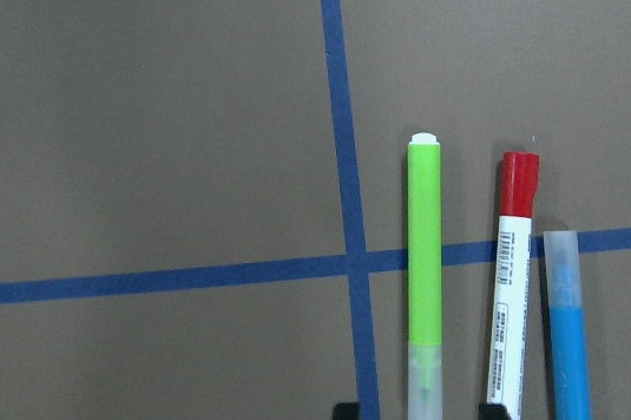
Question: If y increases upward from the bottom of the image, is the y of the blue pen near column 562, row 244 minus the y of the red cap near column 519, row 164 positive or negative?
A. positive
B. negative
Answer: B

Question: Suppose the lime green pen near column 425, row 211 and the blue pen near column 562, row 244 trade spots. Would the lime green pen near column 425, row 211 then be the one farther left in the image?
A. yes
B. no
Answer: B

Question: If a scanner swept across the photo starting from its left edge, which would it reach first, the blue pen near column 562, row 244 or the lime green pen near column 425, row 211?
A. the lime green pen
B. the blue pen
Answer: A

